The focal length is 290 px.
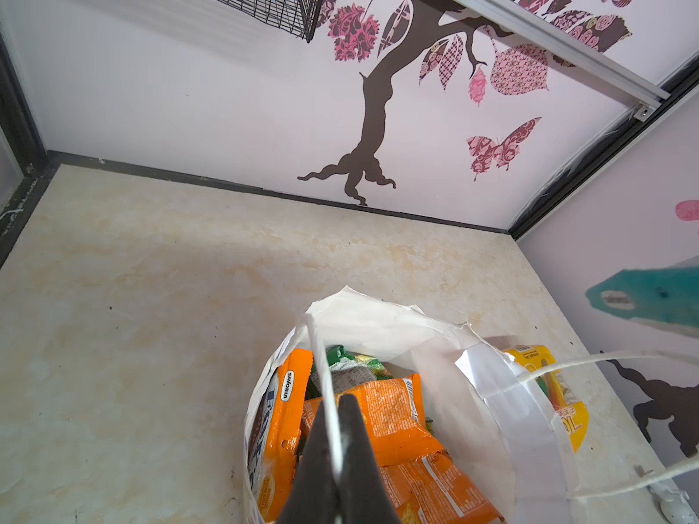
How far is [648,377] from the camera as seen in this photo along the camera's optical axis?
0.71 m

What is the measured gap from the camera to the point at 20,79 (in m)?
0.40

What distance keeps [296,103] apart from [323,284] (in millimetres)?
319

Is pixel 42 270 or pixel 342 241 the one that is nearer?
pixel 42 270

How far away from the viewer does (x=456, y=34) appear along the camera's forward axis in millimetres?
508

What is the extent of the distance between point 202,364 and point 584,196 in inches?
38.63

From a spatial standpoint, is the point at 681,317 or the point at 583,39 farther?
the point at 681,317

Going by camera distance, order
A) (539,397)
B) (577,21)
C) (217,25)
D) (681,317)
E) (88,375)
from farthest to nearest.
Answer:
(681,317) → (577,21) → (217,25) → (88,375) → (539,397)

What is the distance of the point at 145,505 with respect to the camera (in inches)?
11.67

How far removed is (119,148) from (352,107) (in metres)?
0.44

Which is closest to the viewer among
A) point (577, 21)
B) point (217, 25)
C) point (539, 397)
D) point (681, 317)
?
point (539, 397)

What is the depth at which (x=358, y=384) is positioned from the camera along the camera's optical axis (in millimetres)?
305

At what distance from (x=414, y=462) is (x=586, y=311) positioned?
2.580 ft

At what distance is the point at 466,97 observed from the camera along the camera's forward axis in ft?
2.00

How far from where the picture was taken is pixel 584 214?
0.82m

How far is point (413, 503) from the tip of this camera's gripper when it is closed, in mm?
192

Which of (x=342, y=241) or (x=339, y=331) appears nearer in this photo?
(x=339, y=331)

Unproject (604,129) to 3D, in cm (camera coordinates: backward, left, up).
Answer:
(-76.3, -64.4, 31.6)

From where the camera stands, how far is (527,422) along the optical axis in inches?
9.61

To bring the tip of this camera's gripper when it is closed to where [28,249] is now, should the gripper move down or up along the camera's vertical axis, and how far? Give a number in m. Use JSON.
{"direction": "up", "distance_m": 0.063}

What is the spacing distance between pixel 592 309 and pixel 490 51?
65.4 cm

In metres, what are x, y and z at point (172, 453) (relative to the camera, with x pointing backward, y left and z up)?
(-0.326, 0.198, -0.199)

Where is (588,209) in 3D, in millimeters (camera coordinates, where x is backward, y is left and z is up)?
(-810, -636, 133)

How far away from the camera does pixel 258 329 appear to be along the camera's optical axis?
0.45 m

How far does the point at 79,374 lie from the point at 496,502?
439mm

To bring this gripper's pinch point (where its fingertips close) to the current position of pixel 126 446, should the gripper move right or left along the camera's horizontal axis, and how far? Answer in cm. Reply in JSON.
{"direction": "left", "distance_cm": 23.7}

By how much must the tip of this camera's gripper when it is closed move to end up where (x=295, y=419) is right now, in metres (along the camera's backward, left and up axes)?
(-0.159, 0.041, -0.079)
